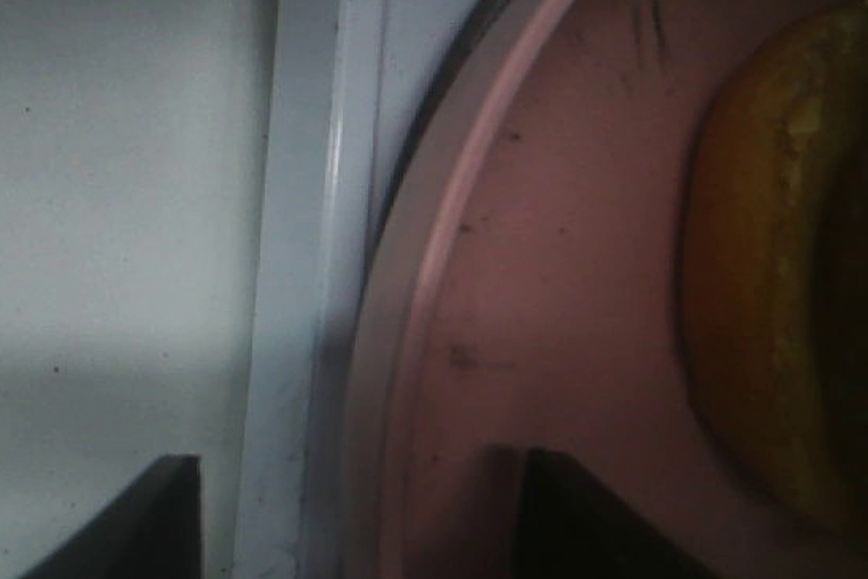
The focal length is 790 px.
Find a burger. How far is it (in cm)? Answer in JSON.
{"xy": [781, 273], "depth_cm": 13.5}
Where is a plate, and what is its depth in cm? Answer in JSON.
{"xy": [519, 273], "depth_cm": 13.5}
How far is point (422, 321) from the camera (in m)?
0.096
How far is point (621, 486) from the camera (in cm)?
15.1
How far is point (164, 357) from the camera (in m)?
0.161
